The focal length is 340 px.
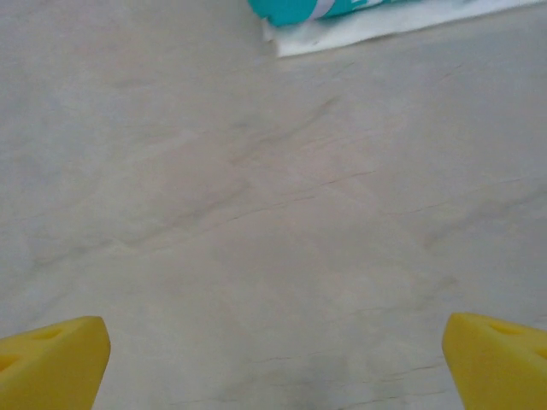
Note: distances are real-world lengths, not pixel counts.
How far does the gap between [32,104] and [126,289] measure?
0.21m

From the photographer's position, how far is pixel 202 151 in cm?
24.8

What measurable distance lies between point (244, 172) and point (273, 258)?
0.218ft

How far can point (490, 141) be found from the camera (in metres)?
0.22

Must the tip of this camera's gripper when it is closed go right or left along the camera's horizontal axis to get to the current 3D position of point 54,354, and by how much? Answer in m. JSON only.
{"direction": "left", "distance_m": 0.049}

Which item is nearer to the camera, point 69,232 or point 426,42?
point 69,232

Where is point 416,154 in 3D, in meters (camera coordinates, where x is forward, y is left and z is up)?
(0.223, -0.098, 0.035)

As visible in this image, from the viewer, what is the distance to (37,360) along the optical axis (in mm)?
68

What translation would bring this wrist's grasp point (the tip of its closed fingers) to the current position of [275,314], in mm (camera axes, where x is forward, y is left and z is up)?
(96, -2, -26)

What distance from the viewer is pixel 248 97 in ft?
0.87

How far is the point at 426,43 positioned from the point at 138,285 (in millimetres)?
280

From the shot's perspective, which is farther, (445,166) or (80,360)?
(445,166)

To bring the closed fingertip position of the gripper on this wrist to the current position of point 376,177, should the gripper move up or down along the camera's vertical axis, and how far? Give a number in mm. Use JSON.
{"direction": "up", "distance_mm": 54}

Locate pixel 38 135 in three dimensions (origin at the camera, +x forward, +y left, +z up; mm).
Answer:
(279, 194, 59)

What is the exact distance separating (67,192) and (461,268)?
0.27m

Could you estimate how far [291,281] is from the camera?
0.643 feet

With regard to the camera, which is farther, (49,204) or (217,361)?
(49,204)

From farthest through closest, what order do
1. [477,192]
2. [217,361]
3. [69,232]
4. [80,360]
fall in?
[69,232], [477,192], [217,361], [80,360]

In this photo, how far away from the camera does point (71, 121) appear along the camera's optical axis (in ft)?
0.92

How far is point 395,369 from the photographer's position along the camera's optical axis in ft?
0.55

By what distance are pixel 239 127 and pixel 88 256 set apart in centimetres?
13.8

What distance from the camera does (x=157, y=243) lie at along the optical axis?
0.718ft

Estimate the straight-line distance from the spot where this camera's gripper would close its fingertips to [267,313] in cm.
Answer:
10.0

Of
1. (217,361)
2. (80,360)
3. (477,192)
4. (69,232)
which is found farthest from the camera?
(69,232)

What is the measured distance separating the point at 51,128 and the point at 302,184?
0.718ft

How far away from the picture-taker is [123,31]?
0.33 meters

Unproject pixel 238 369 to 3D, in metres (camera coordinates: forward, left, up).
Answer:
(0.178, 0.016, -0.087)
